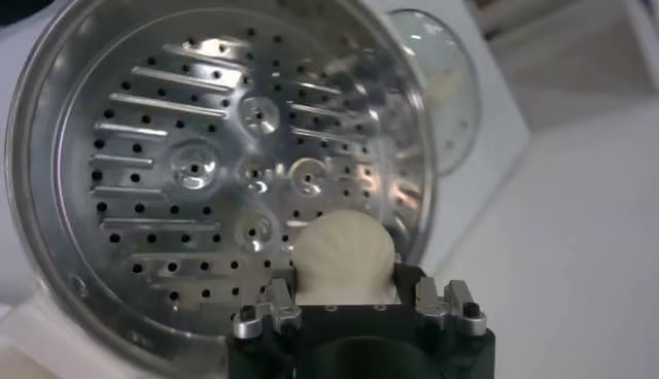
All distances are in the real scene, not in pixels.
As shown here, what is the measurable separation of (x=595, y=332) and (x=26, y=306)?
0.524m

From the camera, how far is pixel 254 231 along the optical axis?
0.300m

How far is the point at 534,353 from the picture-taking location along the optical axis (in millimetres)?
408

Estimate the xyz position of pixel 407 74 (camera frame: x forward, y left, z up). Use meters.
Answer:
(0.297, -0.066, 0.106)

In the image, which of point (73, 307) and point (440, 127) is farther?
point (440, 127)

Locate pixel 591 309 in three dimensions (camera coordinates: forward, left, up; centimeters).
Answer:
(40.6, -31.4, -13.8)

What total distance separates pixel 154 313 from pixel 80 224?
86mm

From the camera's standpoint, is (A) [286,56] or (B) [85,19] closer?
(B) [85,19]

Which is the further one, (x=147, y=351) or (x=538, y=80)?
(x=538, y=80)

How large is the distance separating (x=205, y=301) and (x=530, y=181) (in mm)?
610

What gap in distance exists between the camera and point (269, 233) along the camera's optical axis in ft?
0.995

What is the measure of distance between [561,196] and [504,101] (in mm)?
229

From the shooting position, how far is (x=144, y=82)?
0.855ft

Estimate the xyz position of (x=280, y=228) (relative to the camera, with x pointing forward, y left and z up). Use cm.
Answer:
(30.8, 4.7, -2.9)

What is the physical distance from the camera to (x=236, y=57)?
0.297 m

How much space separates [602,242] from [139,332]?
1.823 ft

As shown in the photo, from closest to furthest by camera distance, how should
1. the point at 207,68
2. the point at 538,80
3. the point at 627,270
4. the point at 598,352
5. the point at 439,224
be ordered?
the point at 207,68
the point at 598,352
the point at 627,270
the point at 439,224
the point at 538,80

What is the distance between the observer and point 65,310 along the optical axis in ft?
0.643

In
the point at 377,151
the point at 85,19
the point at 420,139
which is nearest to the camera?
the point at 85,19

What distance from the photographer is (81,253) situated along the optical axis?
237 mm

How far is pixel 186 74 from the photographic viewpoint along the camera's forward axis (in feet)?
0.906

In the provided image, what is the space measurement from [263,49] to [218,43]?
3.9cm

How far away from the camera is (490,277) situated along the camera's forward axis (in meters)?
0.530
